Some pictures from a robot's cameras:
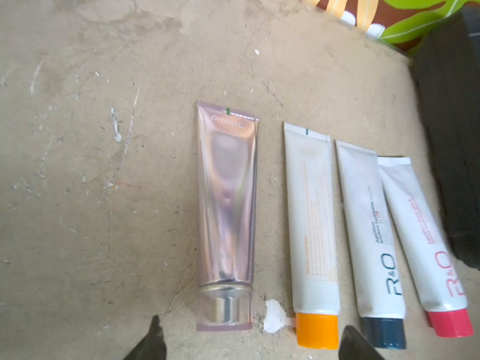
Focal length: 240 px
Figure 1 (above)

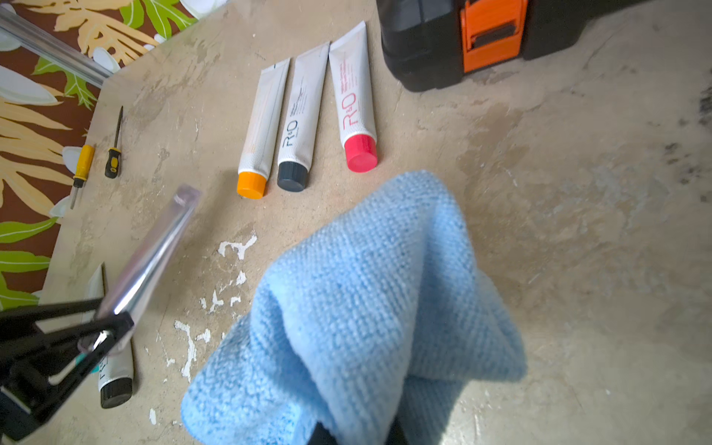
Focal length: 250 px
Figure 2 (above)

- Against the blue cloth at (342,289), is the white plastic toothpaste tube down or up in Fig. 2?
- up
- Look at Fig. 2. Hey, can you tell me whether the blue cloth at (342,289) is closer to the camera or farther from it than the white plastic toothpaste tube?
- closer
